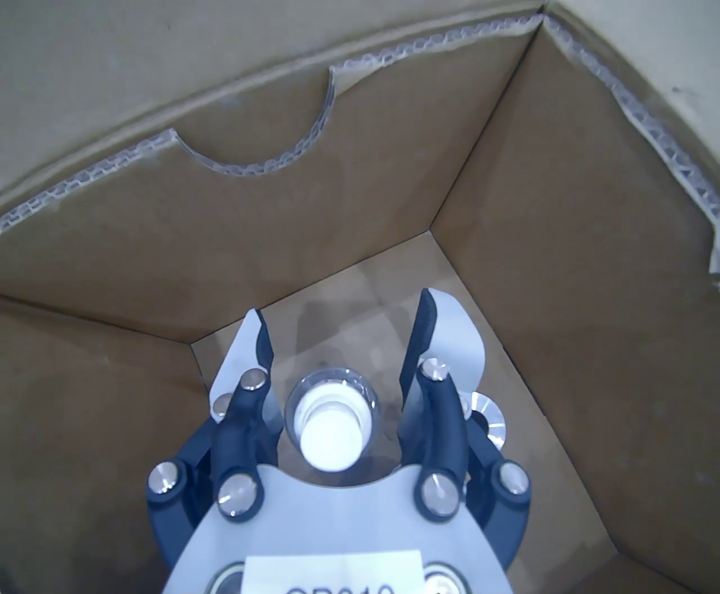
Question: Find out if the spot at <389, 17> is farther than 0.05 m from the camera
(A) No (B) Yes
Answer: B

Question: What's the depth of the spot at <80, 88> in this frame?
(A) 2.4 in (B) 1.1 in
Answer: A

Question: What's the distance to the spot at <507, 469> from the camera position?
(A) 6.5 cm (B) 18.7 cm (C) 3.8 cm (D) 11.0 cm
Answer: A

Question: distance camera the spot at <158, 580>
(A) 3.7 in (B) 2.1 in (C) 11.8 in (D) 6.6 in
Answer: A

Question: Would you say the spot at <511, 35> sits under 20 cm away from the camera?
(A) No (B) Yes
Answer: B

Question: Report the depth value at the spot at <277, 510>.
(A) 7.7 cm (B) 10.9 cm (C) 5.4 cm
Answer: C

